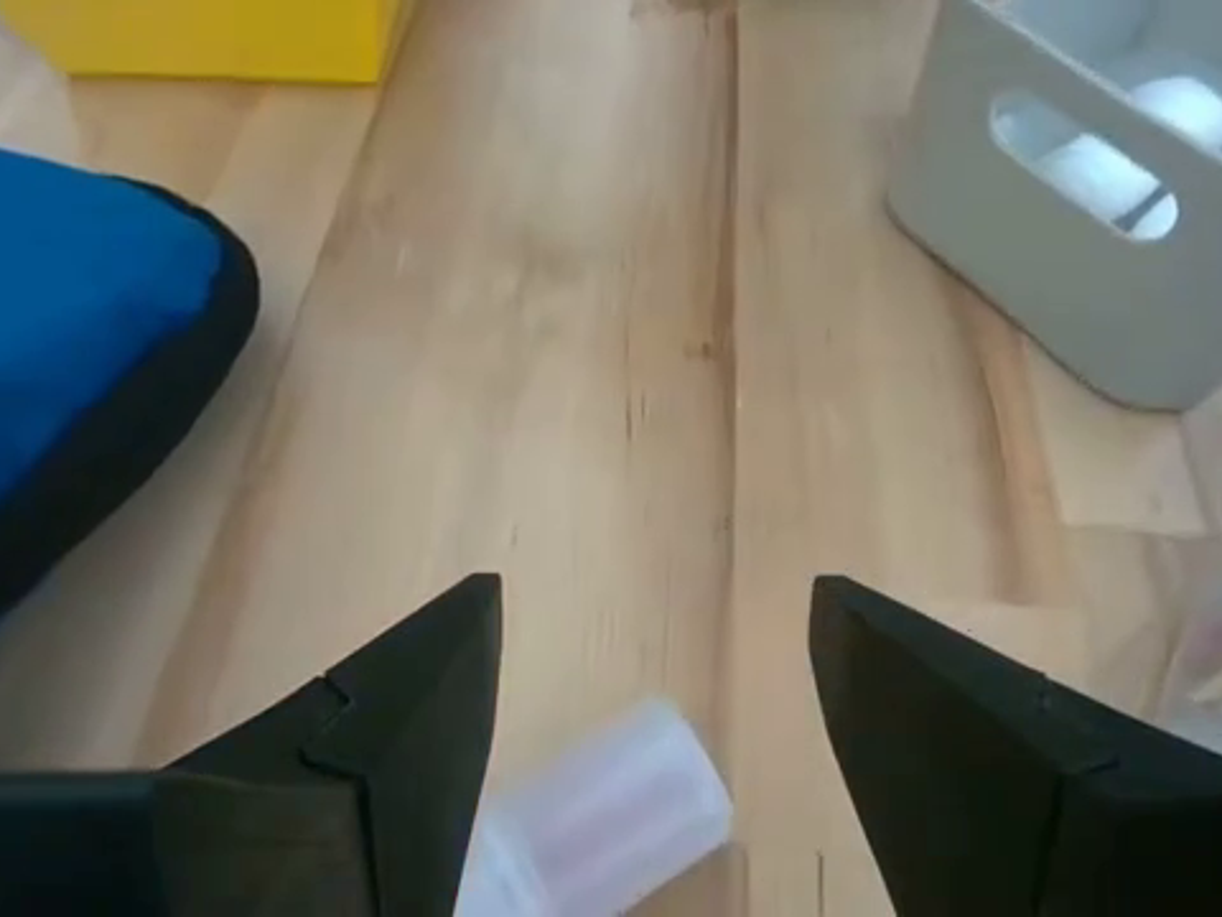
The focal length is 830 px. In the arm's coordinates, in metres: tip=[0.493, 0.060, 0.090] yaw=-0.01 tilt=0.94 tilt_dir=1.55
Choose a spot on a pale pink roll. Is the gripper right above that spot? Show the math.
Pale pink roll: at (607, 803)
Going straight down, the gripper lands at: (638, 742)
Error right in the picture ~ -0.007 m
Error up in the picture ~ -0.012 m
Picture right, in the arm's axes = (cos(yaw), sin(yaw)) = (cos(-0.01), sin(-0.01)) = (1.000, -0.010)
Picture up, in the arm's axes = (-sin(yaw), cos(yaw)) = (0.010, 1.000)
Move = error right * picture right + error up * picture up = -0.007 * (1.000, -0.010) + (-0.012) * (0.010, 1.000) = (-0.007, -0.012) m
Target = tip + move = (0.493, 0.060) + (-0.007, -0.012) = (0.486, 0.048) m
Distance to move = sqrt((-0.007)**2 + (-0.012)**2) = 0.014 m
Lined up (within 0.02 m)? 0.014 < 0.02, so yes
